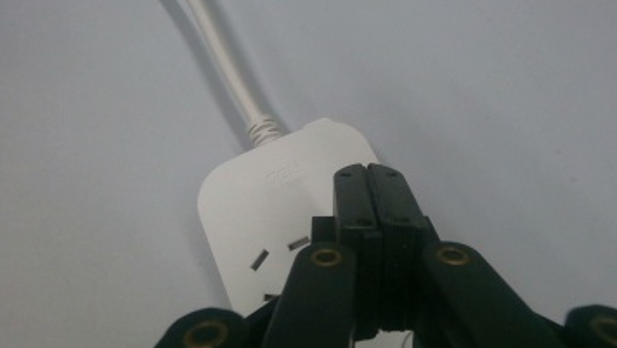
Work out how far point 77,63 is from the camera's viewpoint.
197 mm
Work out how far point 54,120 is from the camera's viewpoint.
186 mm
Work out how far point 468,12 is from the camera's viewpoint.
201 mm
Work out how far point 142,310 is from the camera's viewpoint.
156 mm
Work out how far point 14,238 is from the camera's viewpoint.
168 mm
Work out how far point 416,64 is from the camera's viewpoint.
191 mm
